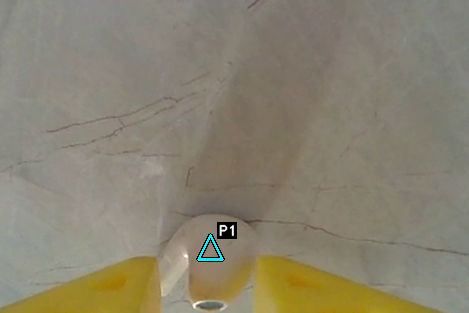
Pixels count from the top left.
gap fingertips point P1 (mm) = 7
